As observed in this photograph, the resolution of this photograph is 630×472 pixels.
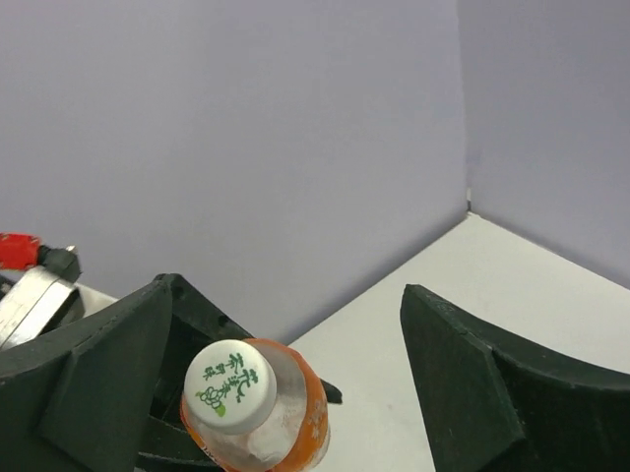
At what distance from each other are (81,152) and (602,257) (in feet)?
2.819

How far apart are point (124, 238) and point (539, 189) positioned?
732 millimetres

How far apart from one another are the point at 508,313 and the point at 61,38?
31.37 inches

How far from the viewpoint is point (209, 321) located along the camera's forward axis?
0.813 ft

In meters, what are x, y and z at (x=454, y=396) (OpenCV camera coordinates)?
(0.032, 0.038, 0.101)

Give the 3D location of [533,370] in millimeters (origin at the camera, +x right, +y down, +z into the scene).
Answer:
(37, 23, 74)

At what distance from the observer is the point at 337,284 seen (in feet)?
2.845

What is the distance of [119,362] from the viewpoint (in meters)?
0.102

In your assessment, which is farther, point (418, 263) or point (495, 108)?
point (418, 263)

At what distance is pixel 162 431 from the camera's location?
0.212 meters

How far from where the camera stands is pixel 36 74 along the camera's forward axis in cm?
44.6

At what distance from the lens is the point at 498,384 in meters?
0.080

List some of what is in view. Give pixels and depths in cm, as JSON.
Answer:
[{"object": "white cap", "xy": [229, 386], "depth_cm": 14.3}]

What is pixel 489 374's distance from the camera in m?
0.083

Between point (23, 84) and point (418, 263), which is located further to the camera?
point (418, 263)

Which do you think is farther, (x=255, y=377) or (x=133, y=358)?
(x=255, y=377)

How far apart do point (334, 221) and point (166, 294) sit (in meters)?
0.653

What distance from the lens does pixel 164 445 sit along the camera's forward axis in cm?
20.9
